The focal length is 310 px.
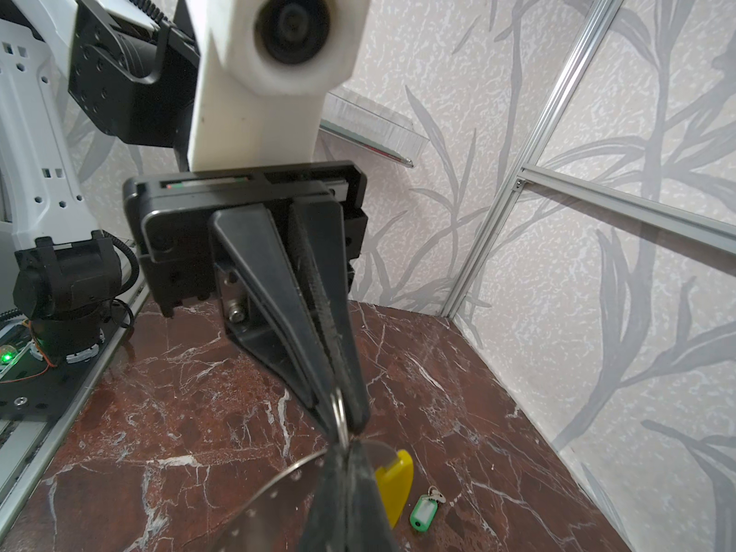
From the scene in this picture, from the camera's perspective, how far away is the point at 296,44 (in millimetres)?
81

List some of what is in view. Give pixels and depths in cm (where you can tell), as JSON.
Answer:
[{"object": "keyring", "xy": [341, 420]}, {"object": "marble table", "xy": [198, 430], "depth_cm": 35.3}]

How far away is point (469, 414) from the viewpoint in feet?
1.86

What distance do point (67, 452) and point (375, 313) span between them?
570 millimetres

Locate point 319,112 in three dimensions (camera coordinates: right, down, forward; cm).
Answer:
(-2.1, -6.3, 12.8)

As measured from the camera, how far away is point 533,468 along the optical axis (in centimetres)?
51.7

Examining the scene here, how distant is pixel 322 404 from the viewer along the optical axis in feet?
0.31

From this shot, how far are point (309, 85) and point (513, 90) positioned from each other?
0.78 metres

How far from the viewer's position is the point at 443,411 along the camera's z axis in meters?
0.55

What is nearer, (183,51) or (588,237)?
(183,51)

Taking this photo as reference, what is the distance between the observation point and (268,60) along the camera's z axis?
0.08 metres

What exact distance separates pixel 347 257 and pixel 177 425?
32.9 cm

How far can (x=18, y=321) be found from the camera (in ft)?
1.21

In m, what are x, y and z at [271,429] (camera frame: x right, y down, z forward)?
(-0.127, 0.187, 0.392)

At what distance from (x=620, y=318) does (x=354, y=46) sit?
64.8 cm

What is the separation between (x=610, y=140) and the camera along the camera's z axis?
62.7 cm

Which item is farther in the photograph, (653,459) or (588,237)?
(588,237)

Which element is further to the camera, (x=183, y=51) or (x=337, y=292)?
(x=183, y=51)
